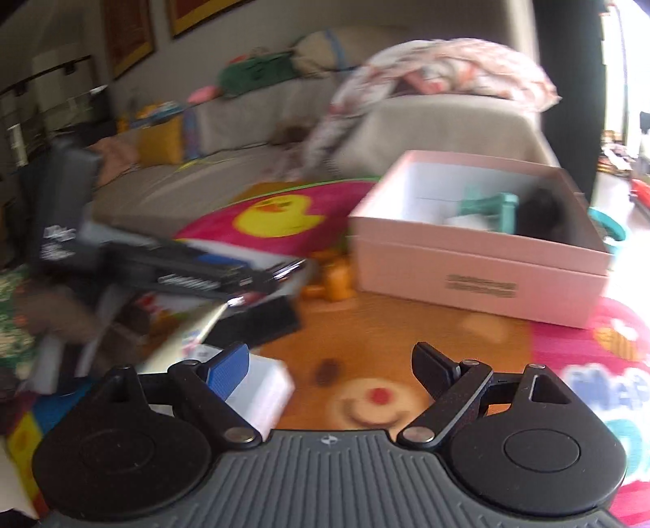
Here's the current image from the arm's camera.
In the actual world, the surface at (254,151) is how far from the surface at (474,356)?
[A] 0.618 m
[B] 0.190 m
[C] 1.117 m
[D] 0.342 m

[C]

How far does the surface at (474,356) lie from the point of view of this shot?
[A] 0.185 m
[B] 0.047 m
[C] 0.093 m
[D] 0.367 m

[A]

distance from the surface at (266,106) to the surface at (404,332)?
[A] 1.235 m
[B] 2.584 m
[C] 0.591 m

[A]

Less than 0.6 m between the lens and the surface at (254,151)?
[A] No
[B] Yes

[A]

